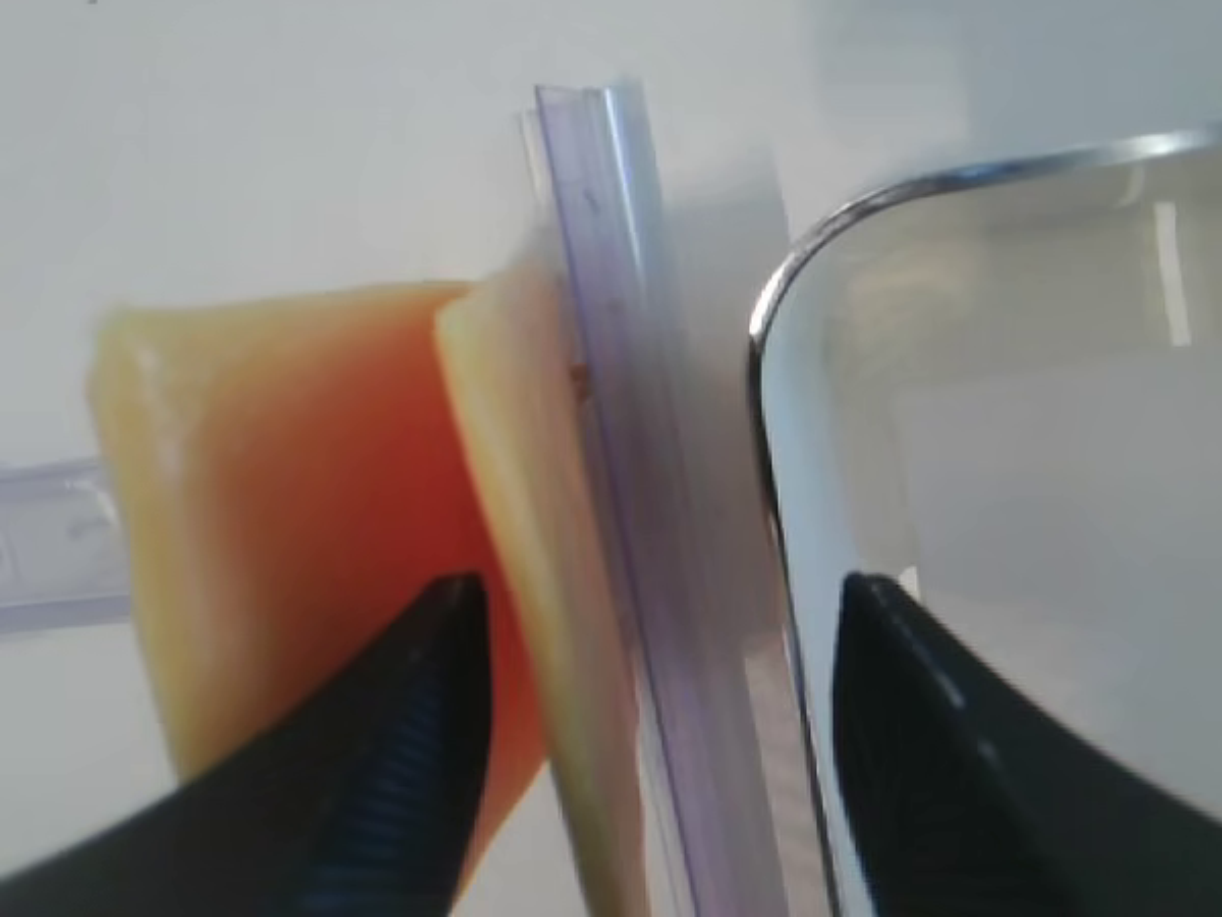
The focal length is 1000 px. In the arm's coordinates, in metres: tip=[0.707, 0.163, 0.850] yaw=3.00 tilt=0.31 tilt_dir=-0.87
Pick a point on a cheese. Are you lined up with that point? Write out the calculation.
Cheese: at (308, 612)
Going straight down, the gripper lands at: (662, 613)
Gap right in the picture ≈ -0.035 m
Gap up in the picture ≈ 0.006 m
Picture right, in the arm's axes = (cos(yaw), sin(yaw)) = (cos(3.00), sin(3.00)) = (-0.990, 0.141)
Picture up, in the arm's axes = (-sin(yaw), cos(yaw)) = (-0.141, -0.990)
Move = gap right * picture right + gap up * picture up = -0.035 * (-0.990, 0.141) + 0.006 * (-0.141, -0.990) = (0.034, -0.011) m
Goal = tip + move = (0.707, 0.163) + (0.034, -0.011) = (0.741, 0.152) m
Distance to move = sqrt(0.034^2 + (-0.011)^2) = 0.036 m
Lined up (within 0.02 m)? 0.036 >= 0.02, so no
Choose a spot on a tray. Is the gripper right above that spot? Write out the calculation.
Tray: at (787, 469)
Going straight down, the gripper lands at: (662, 613)
Gap right in the picture ≈ 0.010 m
Gap up in the picture ≈ 0.003 m
Picture right, in the arm's axes = (cos(yaw), sin(yaw)) = (cos(3.00), sin(3.00)) = (-0.990, 0.141)
Picture up, in the arm's axes = (-sin(yaw), cos(yaw)) = (-0.141, -0.990)
Move = gap right * picture right + gap up * picture up = 0.010 * (-0.990, 0.141) + 0.003 * (-0.141, -0.990) = (-0.010, -0.002) m
Goal = tip + move = (0.707, 0.163) + (-0.010, -0.002) = (0.697, 0.161) m
Distance to move = sqrt((-0.010)^2 + (-0.002)^2) = 0.010 m
Lined up (within 0.02 m)? 0.010 < 0.02, so yes
